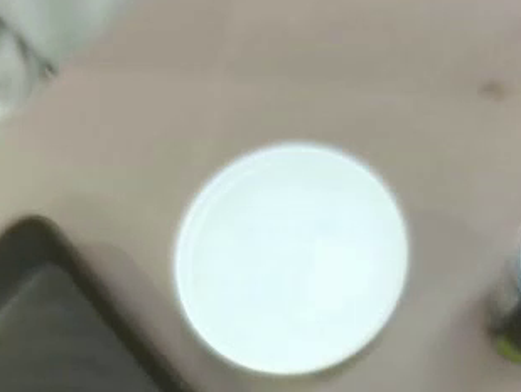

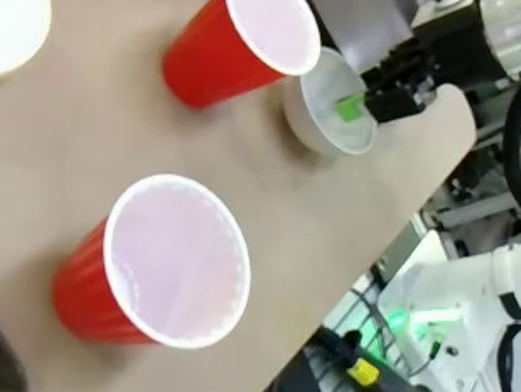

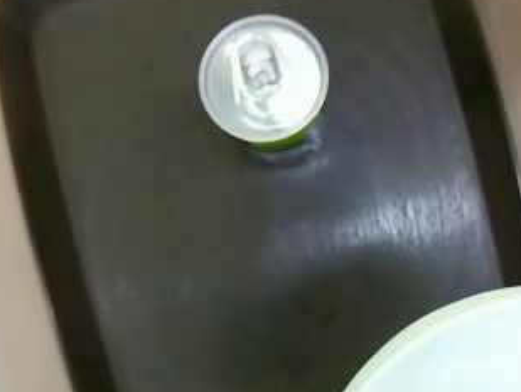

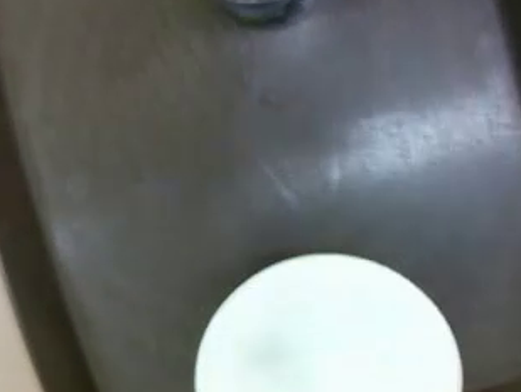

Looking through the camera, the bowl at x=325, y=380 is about 228 mm away.
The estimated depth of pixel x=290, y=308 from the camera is 229 mm.
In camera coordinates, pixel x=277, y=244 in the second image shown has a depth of 543 mm.
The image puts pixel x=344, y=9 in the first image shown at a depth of 384 mm.
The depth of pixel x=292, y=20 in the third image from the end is 486 mm.
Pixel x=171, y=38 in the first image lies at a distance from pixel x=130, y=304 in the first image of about 181 mm.
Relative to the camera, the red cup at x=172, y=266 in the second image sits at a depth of 391 mm.
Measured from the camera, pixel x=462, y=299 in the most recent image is 288 mm away.
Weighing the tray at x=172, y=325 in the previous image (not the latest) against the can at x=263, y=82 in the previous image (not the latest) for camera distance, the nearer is the can.
